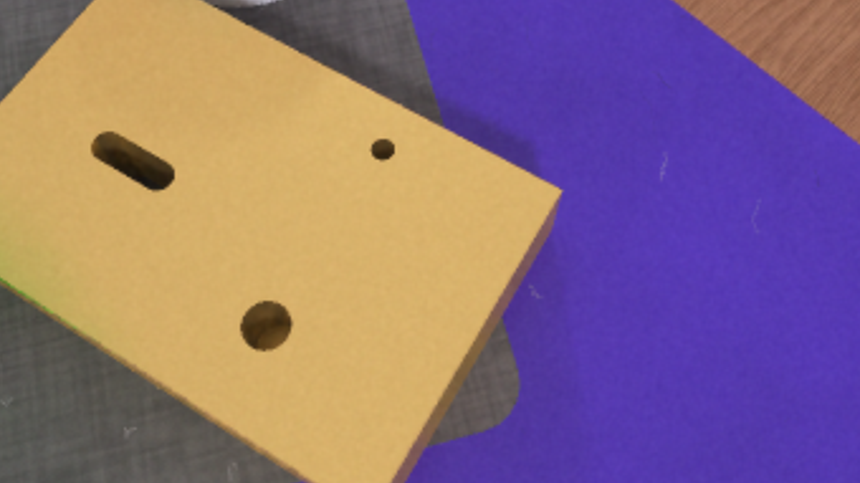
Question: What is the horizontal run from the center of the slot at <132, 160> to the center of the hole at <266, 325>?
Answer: approx. 0.06 m

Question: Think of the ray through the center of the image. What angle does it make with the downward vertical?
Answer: approx. 21°

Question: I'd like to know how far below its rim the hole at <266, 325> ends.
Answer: approx. 0.02 m

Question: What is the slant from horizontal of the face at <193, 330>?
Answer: approx. 0°

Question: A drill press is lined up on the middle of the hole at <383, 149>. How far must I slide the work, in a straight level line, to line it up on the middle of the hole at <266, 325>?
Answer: approx. 0.05 m

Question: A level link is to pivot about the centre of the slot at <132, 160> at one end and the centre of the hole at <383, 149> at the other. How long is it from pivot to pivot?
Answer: approx. 0.07 m

